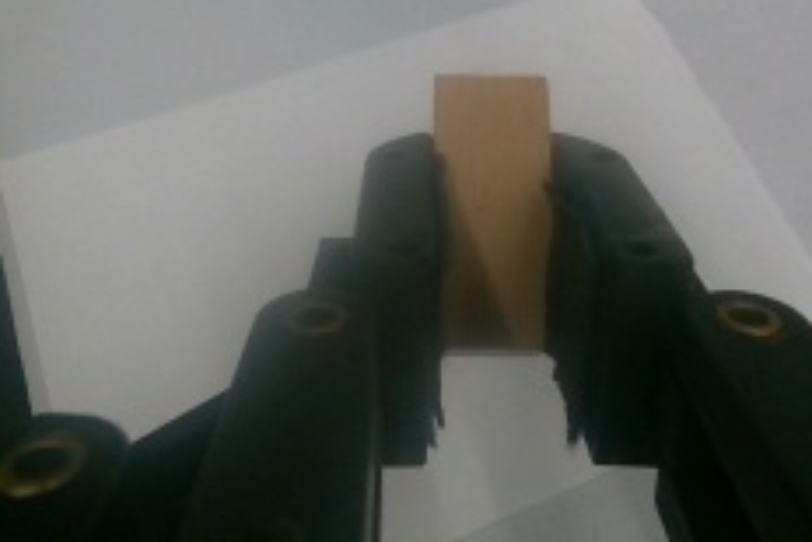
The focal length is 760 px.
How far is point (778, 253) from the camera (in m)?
0.161
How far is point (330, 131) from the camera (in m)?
0.165
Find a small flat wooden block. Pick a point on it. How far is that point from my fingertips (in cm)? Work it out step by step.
Where the fingertips would meet: pixel (489, 222), depth ≈ 11.2 cm
Small flat wooden block: pixel (488, 201), depth ≈ 10.0 cm
Ahead = object depth - fingertip depth = 10.0 - 11.2 = -1.2 cm
Right of the fingertips ≈ -0.1 cm
Down from the fingertips ≈ -0.3 cm
Distance = sqrt(ahead^2 + right^2 + down^2) = sqrt((-1.2)^2 + (-0.1)^2 + (-0.3)^2) = 1.2 cm
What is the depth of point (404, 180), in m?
0.096
